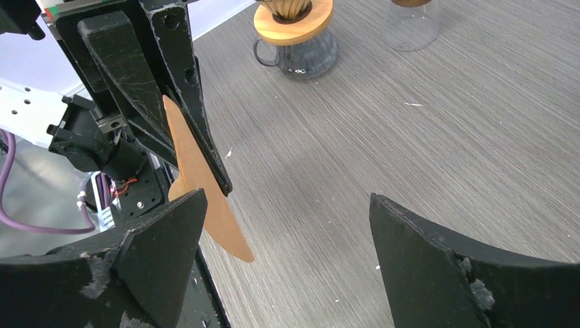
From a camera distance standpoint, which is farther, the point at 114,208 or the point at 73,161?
the point at 114,208

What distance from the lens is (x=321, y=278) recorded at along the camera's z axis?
359mm

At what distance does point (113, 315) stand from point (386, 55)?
1.677 feet

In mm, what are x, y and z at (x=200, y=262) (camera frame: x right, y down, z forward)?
(-129, 137, 413)

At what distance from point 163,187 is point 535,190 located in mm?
511

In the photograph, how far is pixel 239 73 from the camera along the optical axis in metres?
0.558

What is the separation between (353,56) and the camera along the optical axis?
50.5 cm

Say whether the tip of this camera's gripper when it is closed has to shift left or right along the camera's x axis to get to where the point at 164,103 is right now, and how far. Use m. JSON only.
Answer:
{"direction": "left", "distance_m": 0.070}

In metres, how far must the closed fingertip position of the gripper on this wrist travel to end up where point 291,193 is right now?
0.272

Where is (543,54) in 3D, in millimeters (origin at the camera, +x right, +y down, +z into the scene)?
(359, -158, 418)

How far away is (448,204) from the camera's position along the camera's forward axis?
0.361 m

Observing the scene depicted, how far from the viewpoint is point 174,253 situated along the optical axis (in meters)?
0.112

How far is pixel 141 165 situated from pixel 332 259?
345 millimetres

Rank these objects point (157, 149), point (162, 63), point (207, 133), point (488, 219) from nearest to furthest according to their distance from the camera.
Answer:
point (162, 63) < point (207, 133) < point (157, 149) < point (488, 219)

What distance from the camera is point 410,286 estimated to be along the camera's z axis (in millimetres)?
98

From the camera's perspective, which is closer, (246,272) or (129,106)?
(129,106)

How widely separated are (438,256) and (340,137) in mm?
369

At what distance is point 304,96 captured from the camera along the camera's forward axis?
49.4 centimetres

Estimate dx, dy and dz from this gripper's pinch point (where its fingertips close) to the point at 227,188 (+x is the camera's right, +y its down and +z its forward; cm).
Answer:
(-4.2, -0.1, 5.7)

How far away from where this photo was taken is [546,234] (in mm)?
321

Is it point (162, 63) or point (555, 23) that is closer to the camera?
point (162, 63)

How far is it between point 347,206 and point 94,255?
346 millimetres

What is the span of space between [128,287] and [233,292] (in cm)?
32.6

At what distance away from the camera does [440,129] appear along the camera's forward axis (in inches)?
16.04

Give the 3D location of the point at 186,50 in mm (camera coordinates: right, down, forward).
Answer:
(-61, -66, 169)

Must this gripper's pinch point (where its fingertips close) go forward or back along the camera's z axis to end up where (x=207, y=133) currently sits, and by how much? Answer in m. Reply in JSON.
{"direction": "forward", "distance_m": 0.041}

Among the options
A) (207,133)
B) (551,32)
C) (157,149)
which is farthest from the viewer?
(551,32)
